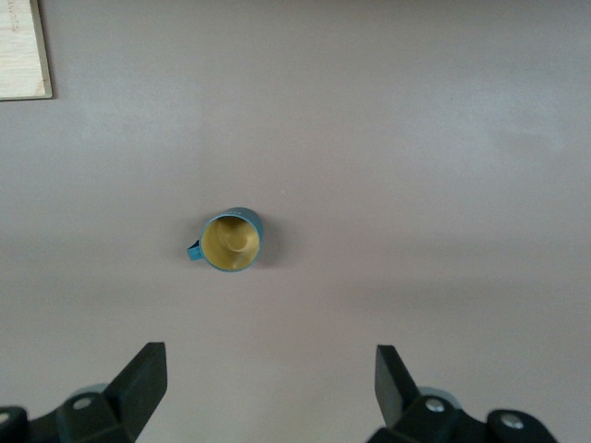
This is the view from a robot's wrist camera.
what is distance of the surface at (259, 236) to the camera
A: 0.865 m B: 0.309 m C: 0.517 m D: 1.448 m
C
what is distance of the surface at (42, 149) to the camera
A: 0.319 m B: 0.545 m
B
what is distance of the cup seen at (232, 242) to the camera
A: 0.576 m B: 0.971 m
A
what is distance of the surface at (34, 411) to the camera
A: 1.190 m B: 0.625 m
B
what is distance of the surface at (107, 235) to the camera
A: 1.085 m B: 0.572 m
B
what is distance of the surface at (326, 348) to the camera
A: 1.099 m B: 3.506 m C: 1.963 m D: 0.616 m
D
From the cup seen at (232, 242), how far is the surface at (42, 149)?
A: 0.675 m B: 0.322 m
B
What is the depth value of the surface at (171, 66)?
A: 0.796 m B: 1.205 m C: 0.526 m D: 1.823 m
C
